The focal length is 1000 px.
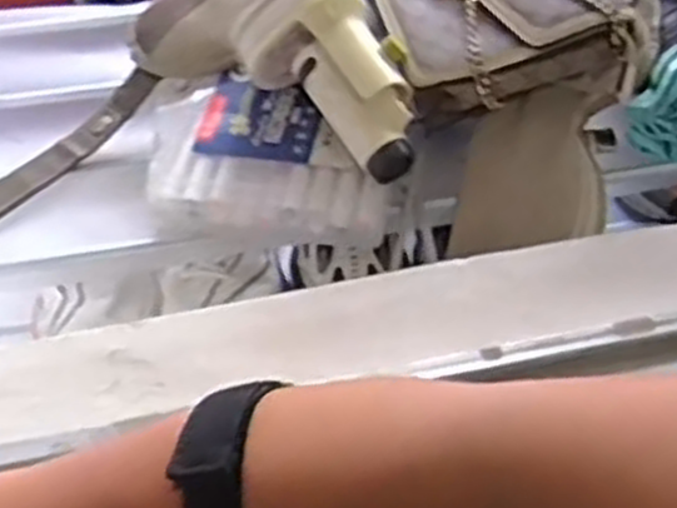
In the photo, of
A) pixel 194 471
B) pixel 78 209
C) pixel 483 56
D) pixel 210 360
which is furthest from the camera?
pixel 78 209

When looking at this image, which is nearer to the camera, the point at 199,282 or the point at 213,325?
the point at 213,325

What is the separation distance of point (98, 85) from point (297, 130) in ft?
0.580

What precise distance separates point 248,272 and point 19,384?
0.816ft

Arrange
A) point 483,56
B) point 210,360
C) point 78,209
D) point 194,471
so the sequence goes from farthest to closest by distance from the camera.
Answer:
point 78,209 → point 483,56 → point 210,360 → point 194,471

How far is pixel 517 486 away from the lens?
0.955ft

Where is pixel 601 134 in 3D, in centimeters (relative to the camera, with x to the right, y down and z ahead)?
(18.9, -8.6, 69.8)

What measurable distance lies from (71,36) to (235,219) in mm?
252

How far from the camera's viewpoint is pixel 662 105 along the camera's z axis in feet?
2.143

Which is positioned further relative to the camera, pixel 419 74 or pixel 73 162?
pixel 73 162

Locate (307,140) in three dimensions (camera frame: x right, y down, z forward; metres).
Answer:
(-0.021, -0.077, 0.674)

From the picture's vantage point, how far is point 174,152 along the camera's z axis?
0.672 metres

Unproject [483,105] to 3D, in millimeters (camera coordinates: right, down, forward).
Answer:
(96, -98, 649)

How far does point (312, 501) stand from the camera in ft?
1.002

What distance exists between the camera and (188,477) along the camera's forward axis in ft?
1.045

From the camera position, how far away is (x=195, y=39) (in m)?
0.718

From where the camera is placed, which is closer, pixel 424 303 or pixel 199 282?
pixel 424 303

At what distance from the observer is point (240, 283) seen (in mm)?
788

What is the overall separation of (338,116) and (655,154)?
0.224 meters

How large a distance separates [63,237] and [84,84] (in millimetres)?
138

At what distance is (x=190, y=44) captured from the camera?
0.717m

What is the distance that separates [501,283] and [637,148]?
169mm

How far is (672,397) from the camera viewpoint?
286 mm
